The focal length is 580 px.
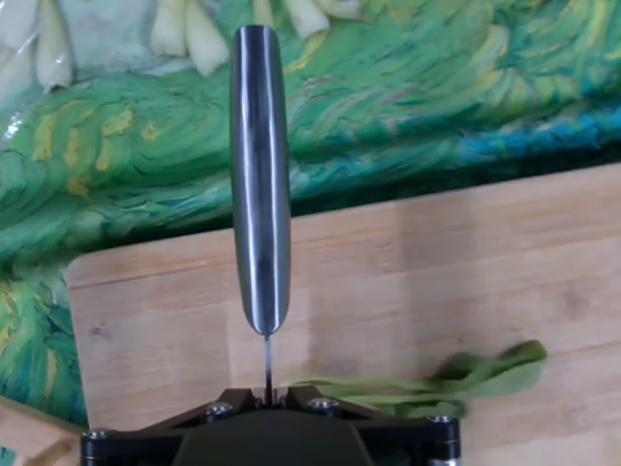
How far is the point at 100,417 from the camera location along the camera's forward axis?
0.302m

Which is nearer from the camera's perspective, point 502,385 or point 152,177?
point 502,385

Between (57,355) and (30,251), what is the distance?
6.0 centimetres

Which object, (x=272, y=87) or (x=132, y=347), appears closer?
(x=272, y=87)

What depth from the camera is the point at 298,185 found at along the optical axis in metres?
0.306

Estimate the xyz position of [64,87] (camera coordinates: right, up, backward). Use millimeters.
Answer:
(-141, 83, -328)

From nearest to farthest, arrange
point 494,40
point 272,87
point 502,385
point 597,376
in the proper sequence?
point 272,87
point 502,385
point 597,376
point 494,40

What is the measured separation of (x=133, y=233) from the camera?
306 mm

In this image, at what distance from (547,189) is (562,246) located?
31 millimetres

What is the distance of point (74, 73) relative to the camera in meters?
0.330

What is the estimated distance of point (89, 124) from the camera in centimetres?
32.8

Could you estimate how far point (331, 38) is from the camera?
1.112ft

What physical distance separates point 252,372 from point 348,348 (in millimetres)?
52

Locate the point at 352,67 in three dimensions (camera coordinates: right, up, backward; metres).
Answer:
(0.024, 0.094, -0.339)

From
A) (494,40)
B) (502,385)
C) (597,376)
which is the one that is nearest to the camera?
(502,385)

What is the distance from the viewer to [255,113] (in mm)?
161

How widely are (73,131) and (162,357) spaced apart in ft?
0.453

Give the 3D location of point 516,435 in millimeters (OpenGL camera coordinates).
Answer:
(108, -106, -314)

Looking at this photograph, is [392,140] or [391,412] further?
[392,140]

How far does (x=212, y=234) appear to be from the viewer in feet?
1.014

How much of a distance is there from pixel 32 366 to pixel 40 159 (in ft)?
0.383

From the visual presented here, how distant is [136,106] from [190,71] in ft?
0.122

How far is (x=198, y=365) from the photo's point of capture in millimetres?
306
